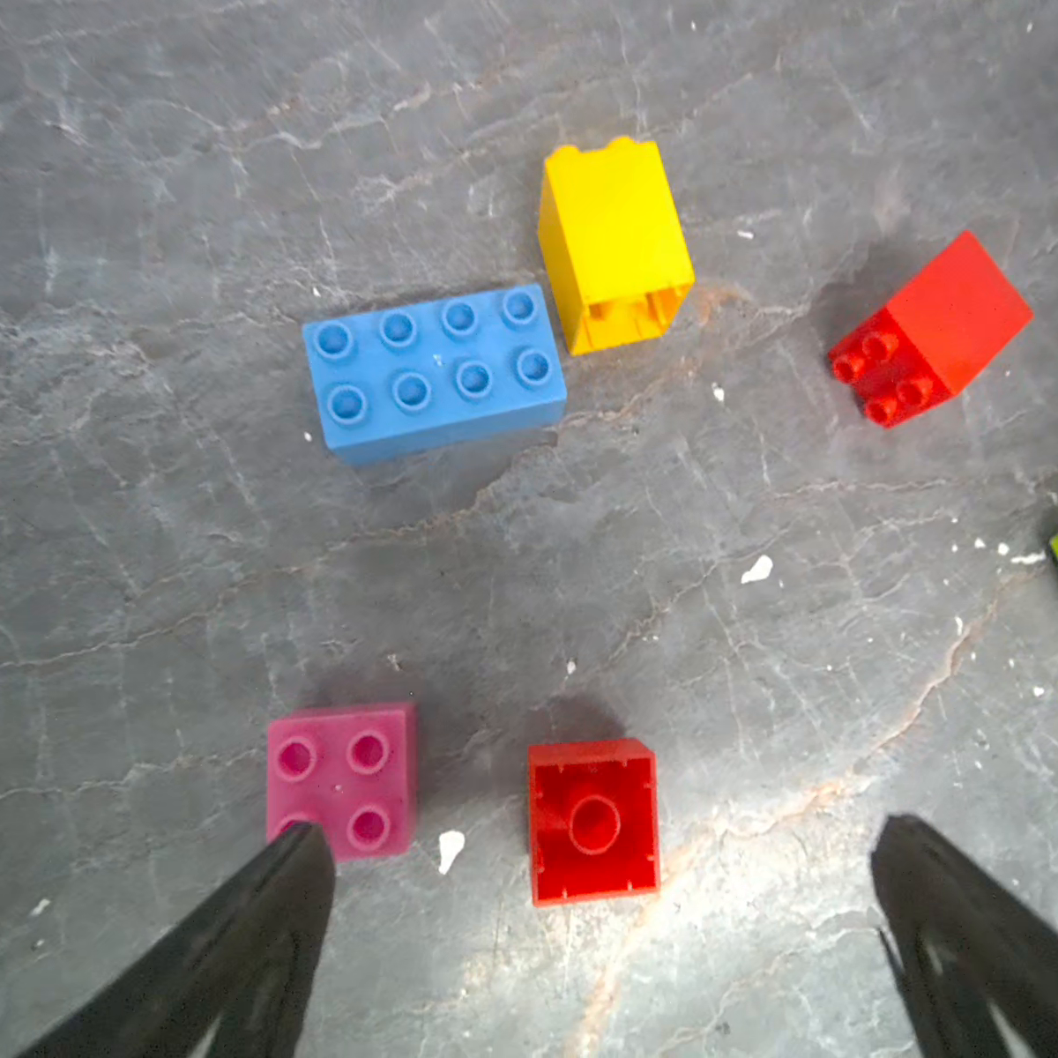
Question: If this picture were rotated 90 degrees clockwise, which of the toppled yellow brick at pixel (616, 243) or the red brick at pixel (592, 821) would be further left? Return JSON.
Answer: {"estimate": "the red brick"}

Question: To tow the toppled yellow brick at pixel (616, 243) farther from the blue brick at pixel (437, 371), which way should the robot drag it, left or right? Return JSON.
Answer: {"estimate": "right"}

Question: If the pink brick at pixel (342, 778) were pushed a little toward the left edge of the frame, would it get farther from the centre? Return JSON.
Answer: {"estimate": "yes"}

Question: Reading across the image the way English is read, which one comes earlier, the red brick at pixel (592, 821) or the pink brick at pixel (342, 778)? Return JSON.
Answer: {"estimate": "the pink brick"}

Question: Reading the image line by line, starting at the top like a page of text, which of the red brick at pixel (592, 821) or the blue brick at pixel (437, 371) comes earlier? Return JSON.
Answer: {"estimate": "the blue brick"}

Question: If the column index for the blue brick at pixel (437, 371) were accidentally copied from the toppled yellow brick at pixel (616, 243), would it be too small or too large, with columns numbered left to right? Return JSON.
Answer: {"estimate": "too large"}

